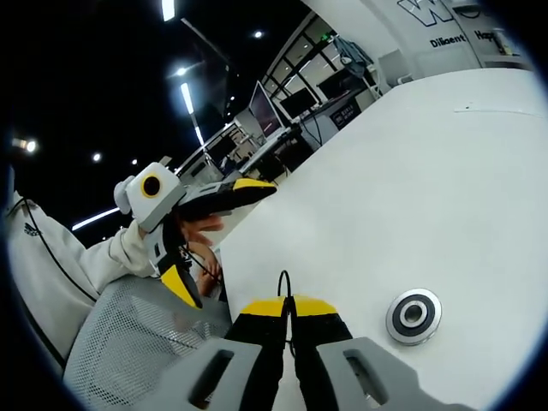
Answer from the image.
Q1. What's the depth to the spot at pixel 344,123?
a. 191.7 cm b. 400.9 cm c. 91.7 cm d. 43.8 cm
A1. a

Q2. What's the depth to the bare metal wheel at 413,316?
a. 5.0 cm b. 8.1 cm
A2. b

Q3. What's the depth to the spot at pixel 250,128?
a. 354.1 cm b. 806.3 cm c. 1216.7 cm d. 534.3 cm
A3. d

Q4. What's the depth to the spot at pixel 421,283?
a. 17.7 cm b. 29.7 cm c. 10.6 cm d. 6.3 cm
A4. c

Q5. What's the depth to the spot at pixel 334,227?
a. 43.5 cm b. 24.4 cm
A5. b

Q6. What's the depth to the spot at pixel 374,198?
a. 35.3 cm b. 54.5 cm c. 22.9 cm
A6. c

